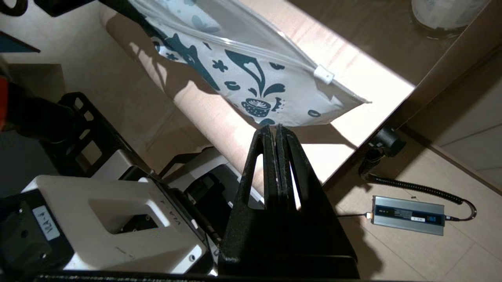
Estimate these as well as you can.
### For my lab report, what is the width of the grey power box? A rough figure will do. Say it as you would aloud.
one hundred three millimetres

### Depth to the grey power box, please. A rough figure will do. Say it as you would aloud.
eight hundred ninety-nine millimetres

